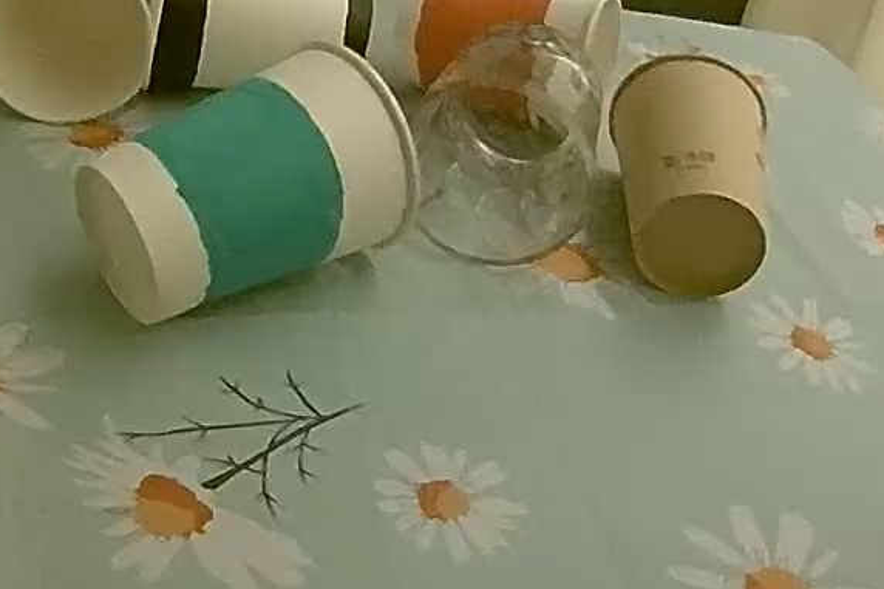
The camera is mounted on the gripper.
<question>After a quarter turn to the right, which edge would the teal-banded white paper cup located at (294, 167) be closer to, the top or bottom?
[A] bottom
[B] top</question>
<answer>[B] top</answer>
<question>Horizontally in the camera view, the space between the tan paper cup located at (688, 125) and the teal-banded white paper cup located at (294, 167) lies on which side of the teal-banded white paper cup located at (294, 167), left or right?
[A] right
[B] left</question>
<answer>[A] right</answer>
